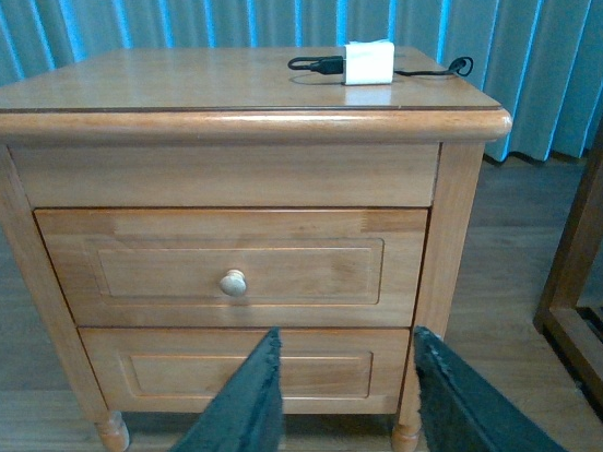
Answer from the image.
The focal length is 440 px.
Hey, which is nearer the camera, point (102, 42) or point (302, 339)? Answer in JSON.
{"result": "point (302, 339)"}

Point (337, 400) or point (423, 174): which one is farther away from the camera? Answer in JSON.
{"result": "point (337, 400)"}

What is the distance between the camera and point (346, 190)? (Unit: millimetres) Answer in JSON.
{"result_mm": 396}

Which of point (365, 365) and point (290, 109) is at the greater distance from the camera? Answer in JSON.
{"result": "point (365, 365)"}

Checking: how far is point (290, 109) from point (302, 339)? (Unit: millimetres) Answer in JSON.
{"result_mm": 258}

